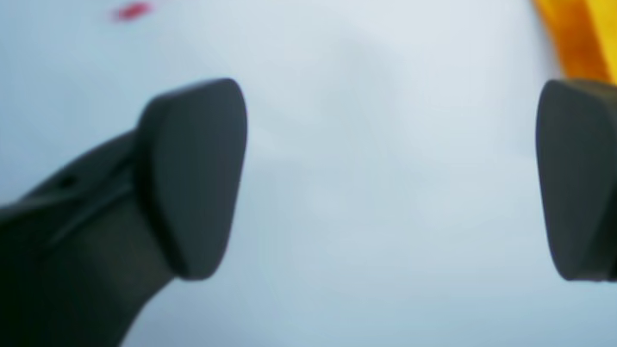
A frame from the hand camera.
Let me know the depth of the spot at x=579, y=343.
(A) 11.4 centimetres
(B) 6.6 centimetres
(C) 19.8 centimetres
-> C
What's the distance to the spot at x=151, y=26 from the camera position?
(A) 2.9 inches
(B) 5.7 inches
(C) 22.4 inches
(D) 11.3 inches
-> D
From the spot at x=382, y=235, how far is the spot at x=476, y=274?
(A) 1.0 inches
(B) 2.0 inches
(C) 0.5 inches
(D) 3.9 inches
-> B
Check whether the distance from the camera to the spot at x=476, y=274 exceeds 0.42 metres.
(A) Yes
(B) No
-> B
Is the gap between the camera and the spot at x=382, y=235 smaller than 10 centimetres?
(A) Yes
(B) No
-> B
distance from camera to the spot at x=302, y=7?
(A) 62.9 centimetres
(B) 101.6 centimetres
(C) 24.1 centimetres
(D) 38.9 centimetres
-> C
